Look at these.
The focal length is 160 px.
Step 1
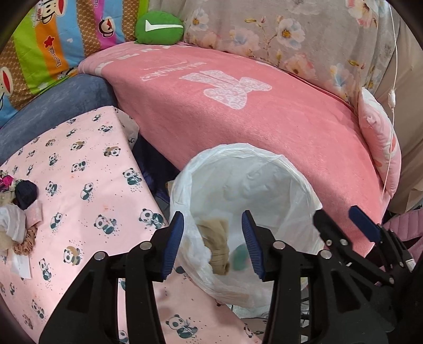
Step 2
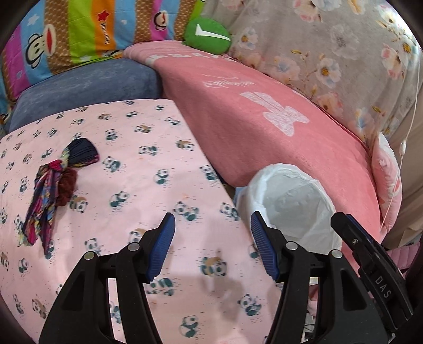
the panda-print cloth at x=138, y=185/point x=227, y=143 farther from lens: point x=227, y=143
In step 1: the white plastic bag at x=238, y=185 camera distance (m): 0.35
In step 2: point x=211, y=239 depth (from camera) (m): 0.22
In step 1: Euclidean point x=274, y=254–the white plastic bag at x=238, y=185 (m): 0.28
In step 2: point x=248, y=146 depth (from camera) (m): 0.44
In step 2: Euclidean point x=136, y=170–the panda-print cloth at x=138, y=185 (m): 0.03
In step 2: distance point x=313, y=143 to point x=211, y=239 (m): 0.42
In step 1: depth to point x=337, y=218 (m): 0.28
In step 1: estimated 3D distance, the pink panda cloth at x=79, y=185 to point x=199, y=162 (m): 0.21
